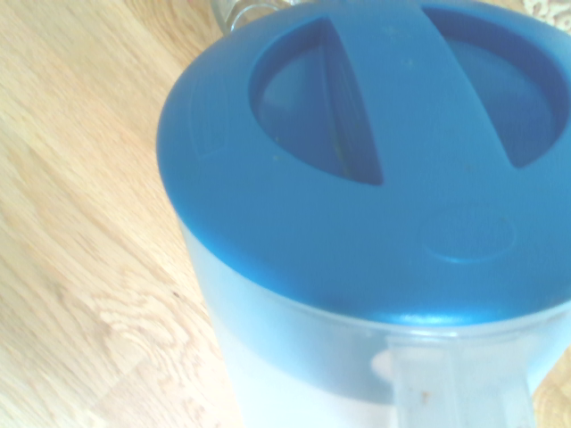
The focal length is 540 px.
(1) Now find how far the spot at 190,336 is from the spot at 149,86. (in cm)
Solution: 17.3 cm
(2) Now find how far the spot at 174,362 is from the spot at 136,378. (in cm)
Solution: 2.8 cm
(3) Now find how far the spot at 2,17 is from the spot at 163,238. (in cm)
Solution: 16.6 cm
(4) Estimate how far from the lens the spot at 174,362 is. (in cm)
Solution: 38.5 cm
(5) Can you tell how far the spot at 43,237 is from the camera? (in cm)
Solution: 35.2 cm
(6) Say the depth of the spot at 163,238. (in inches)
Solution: 14.4 in
